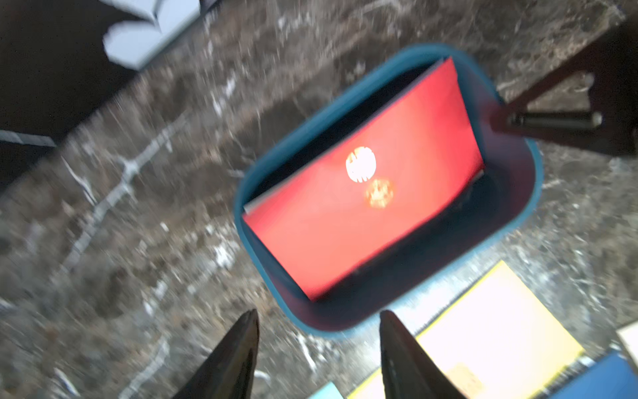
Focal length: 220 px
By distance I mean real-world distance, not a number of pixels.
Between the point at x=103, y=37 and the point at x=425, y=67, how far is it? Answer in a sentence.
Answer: Going straight from the point at x=425, y=67 to the point at x=103, y=37 covers 36.9cm.
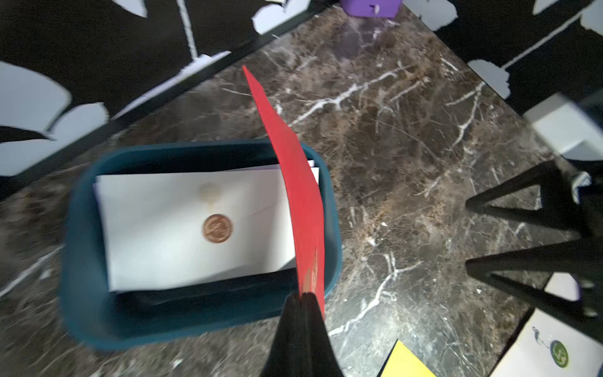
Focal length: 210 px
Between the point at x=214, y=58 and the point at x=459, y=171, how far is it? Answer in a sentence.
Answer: Going straight from the point at x=459, y=171 to the point at x=214, y=58 covers 43.7cm.
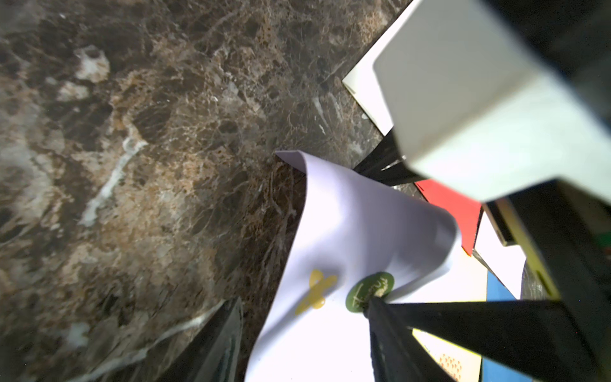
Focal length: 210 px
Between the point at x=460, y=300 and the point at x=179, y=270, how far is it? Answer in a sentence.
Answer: Going straight from the point at x=179, y=270 to the point at x=460, y=300 covers 24.9cm.
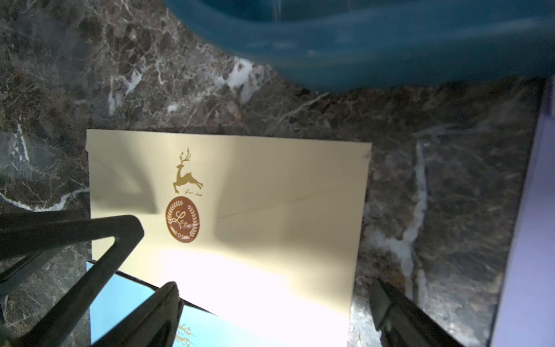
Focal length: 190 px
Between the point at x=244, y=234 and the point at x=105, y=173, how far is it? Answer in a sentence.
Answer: Going straight from the point at x=105, y=173 to the point at x=244, y=234 covers 13.7cm.
